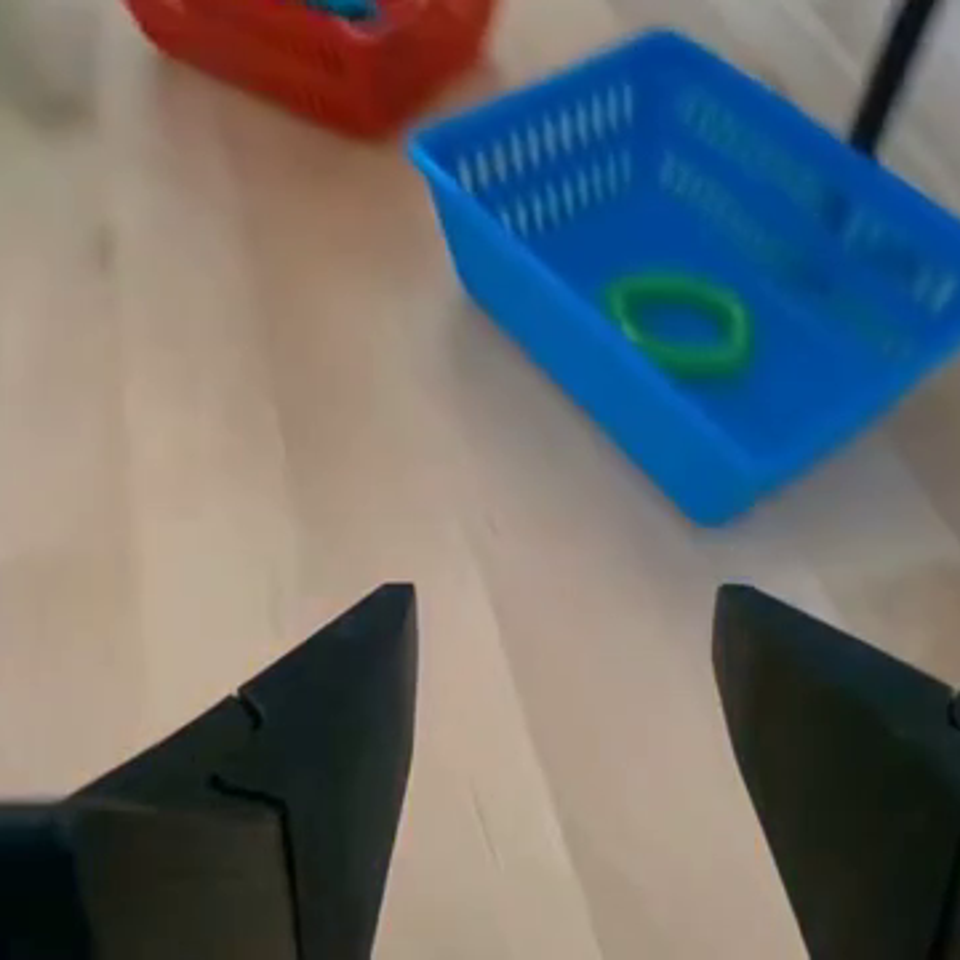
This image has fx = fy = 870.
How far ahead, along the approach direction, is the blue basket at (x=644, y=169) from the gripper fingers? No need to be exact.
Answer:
25 cm
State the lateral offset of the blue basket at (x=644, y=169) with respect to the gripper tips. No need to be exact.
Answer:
right 4 cm
